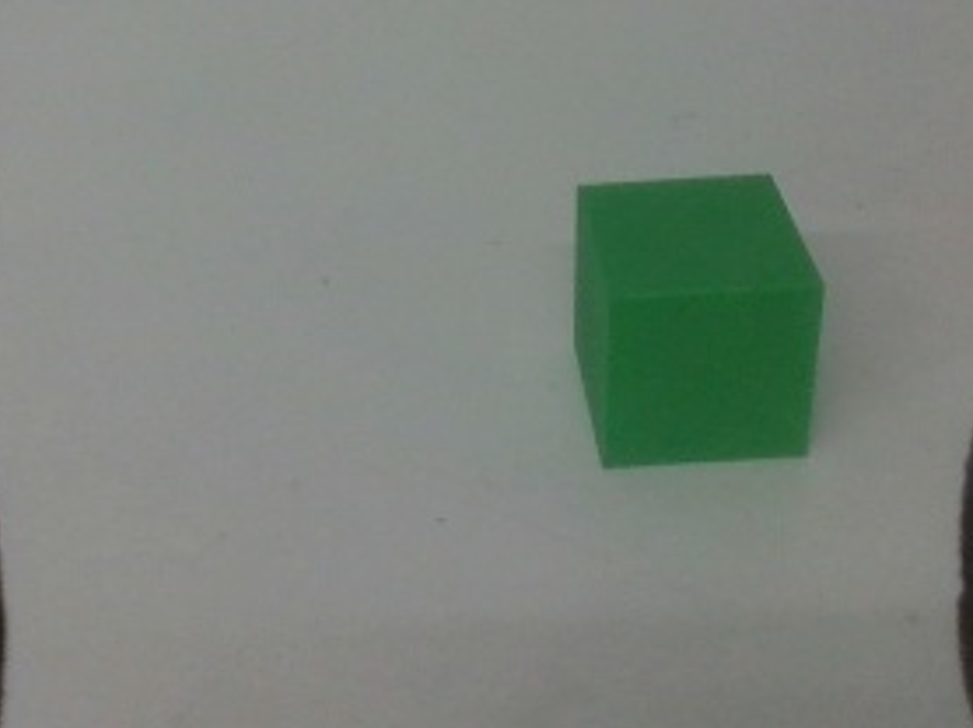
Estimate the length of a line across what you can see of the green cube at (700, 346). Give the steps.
True size ≈ 6.7 cm
Opposite edges: (692, 181), (707, 460)
Apparent size = √((707 − 692)² + (460 − 181)²) = 279 px
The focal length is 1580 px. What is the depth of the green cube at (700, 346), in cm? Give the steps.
Distance = focal length × true size ÷ apparent size = 1580 × 6.7 ÷ 279 = 37.9 cm
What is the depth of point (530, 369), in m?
0.41
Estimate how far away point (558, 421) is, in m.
0.40
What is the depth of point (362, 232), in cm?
47.7
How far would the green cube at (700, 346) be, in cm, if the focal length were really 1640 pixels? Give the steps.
Distance = focal length × true size ÷ apparent size = 1640 × 6.7 ÷ 279 = 39.4 cm
